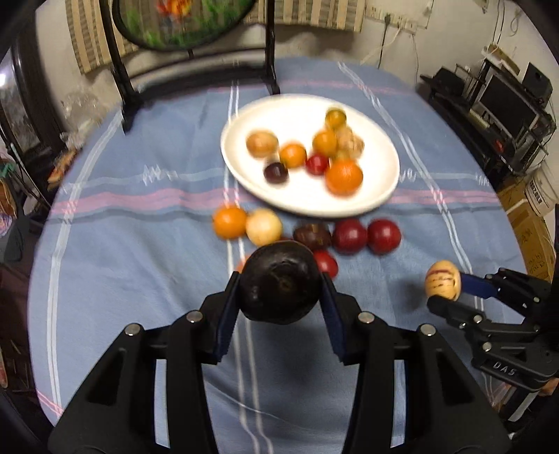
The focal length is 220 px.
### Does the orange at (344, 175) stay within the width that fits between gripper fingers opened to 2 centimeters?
Nope.

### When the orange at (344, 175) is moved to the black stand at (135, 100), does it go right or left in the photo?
Left.

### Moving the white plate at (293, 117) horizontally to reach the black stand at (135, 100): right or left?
Left.

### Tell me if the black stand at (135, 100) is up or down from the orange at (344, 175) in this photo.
Up.

